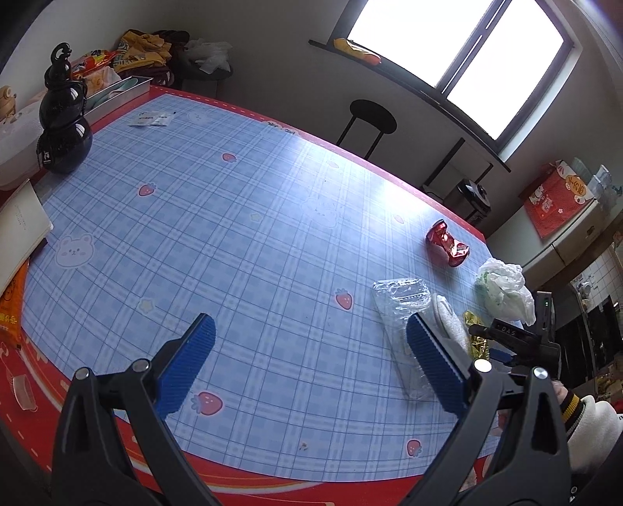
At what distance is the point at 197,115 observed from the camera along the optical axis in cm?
44.0

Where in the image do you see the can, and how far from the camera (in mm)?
[448,243], 443 mm

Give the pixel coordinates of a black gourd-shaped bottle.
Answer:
(64,125)

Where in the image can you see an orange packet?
(10, 308)

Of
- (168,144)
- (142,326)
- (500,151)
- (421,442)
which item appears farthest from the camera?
(500,151)

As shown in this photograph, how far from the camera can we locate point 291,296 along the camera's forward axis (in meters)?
0.286

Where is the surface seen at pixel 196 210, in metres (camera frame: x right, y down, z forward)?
(-0.159, -0.054, 0.303)

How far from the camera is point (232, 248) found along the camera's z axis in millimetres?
292

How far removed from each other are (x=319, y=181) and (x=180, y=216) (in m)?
0.263

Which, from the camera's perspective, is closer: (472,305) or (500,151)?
(472,305)

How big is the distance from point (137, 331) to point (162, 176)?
240mm

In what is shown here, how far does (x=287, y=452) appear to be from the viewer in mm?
174

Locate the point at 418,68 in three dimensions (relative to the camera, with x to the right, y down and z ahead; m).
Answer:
(0.620, -1.056, 1.001)

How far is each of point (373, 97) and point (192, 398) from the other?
137.8 cm

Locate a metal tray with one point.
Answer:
[117,92]

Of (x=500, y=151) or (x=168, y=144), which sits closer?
(x=168, y=144)

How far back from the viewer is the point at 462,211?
1195 millimetres

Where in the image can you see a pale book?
[20,234]

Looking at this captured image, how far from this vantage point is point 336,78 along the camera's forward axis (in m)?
0.997

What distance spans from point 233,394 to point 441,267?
0.438 meters

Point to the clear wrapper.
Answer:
(401, 308)

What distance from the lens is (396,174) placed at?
1.461m

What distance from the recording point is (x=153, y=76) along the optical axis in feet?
1.737
